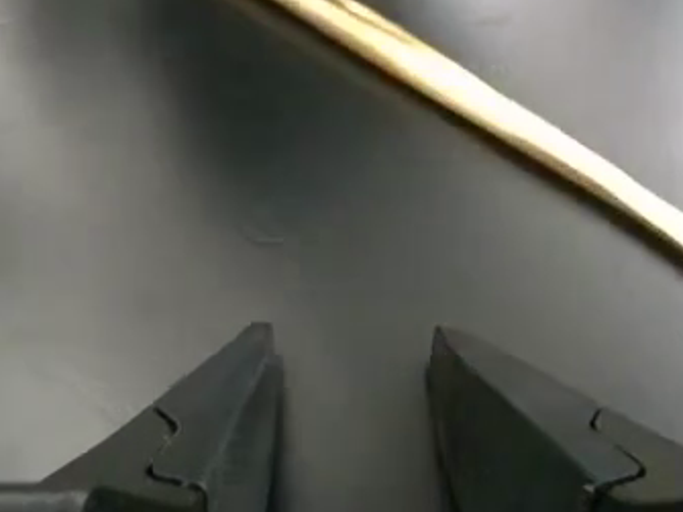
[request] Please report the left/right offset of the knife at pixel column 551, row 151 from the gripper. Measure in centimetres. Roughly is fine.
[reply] Around 4 cm to the right.
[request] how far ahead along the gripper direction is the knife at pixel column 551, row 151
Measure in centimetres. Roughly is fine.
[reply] Close to 2 cm.
